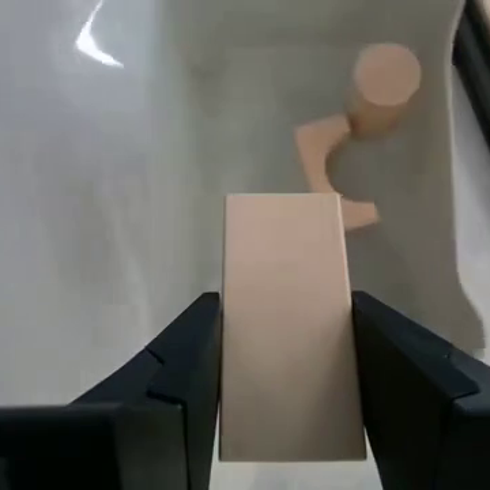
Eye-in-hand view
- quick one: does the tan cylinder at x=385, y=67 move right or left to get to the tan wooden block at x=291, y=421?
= left
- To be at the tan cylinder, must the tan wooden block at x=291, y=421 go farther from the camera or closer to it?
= farther
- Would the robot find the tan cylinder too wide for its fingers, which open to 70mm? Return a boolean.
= False
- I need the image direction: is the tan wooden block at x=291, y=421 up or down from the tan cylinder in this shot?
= down
